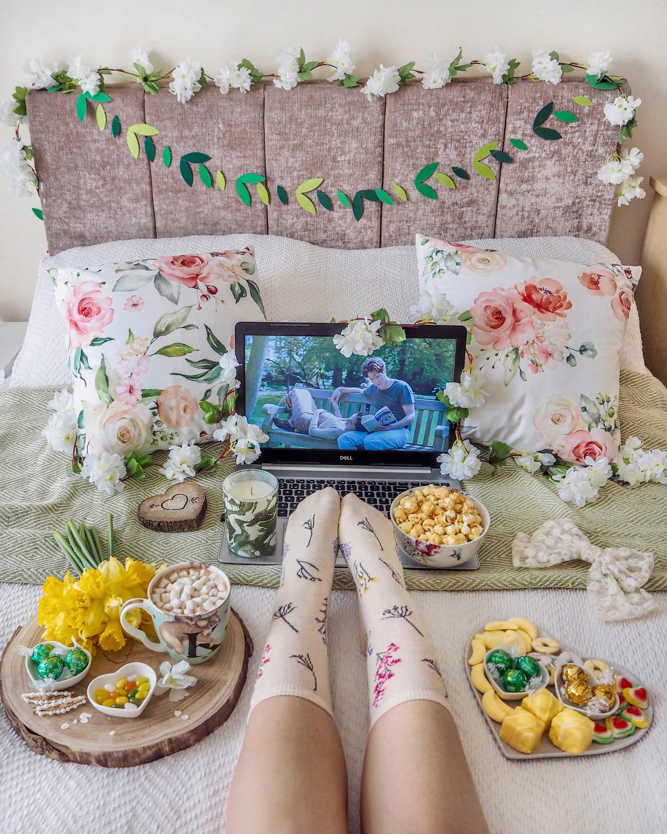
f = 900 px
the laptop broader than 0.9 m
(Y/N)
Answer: N.
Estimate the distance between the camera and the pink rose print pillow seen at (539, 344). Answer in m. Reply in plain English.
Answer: Its depth is about 1.58 m.
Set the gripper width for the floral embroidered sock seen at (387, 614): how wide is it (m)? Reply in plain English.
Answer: I'd say 0.07 m.
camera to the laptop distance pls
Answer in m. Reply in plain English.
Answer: I'd say 1.54 m.
